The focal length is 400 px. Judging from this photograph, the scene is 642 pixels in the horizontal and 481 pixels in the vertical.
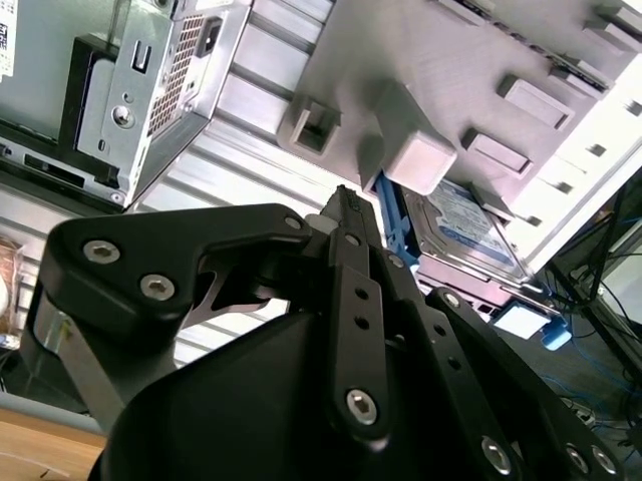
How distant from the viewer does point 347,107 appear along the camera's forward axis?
32.1 cm

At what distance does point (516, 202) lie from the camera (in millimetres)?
367

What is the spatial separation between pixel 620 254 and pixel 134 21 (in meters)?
1.437

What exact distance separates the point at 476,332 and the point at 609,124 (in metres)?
0.320

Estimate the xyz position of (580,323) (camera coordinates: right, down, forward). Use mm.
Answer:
(988, 323, 1491)

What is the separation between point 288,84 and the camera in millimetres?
317

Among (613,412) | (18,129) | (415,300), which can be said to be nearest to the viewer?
(415,300)

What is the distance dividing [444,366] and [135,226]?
7.1 centimetres

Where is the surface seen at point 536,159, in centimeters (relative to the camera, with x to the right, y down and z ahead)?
(18.5, -6.7, 33.7)

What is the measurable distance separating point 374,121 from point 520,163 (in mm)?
127

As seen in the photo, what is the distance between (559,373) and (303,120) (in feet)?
5.956

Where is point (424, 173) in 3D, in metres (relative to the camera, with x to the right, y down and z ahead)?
(0.053, -0.032, 0.200)

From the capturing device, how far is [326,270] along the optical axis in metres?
0.107

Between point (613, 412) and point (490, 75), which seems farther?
point (613, 412)

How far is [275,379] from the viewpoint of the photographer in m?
0.070

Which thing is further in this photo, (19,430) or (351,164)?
(19,430)

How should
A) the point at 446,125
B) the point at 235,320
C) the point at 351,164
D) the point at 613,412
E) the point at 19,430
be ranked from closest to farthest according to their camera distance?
the point at 446,125, the point at 351,164, the point at 235,320, the point at 19,430, the point at 613,412

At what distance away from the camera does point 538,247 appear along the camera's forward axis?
1.288ft

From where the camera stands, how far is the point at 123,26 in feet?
0.512

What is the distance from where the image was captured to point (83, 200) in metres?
0.187

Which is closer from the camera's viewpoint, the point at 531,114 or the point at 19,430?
the point at 531,114

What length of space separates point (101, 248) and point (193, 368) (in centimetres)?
3.0

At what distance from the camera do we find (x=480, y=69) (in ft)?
0.988
